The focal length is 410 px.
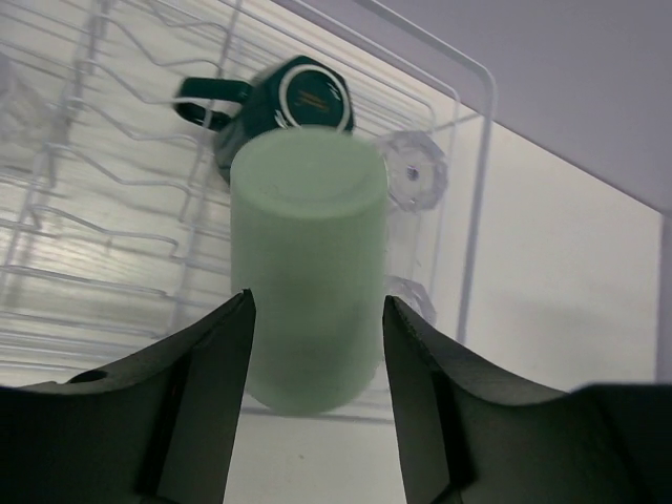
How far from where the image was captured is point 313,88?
0.26 meters

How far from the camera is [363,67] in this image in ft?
1.44

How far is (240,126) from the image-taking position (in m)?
0.27

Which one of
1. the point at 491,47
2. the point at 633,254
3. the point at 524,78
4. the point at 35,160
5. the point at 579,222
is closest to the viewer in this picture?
the point at 35,160

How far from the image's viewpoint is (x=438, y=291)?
1.527 ft

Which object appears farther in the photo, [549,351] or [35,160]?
[549,351]

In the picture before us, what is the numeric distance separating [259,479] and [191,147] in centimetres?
29.6

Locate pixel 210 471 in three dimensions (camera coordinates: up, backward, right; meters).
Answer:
(-0.054, -0.102, -0.031)

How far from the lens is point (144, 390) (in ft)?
0.22

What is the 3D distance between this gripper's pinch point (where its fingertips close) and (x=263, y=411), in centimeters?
25.4

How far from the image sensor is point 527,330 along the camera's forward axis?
52.9 centimetres

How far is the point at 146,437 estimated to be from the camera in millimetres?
68

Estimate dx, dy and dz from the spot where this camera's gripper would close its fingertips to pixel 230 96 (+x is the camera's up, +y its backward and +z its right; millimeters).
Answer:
(120, -115, -61)

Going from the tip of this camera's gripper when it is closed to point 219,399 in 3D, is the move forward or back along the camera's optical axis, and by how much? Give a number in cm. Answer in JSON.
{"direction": "back", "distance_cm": 4.0}

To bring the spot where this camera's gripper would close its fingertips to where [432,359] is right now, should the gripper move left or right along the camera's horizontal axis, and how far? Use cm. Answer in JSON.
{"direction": "right", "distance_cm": 2.7}

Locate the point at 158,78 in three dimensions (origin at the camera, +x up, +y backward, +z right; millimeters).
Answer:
(149, -343, -149)

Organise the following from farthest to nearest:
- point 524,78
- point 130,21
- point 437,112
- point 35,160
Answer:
point 437,112 > point 524,78 > point 130,21 > point 35,160

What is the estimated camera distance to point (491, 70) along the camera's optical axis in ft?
1.43

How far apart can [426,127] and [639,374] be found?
20.82 inches

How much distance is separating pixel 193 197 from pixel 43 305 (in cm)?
13.6

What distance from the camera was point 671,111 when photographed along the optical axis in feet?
1.47

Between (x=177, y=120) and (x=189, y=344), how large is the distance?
0.997ft

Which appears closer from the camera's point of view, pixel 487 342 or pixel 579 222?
pixel 487 342

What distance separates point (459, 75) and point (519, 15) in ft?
0.32

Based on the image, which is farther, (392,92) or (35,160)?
(392,92)

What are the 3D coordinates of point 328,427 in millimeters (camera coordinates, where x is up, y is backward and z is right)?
(-166, -392, -6)

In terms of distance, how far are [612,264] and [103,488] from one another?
0.73 metres
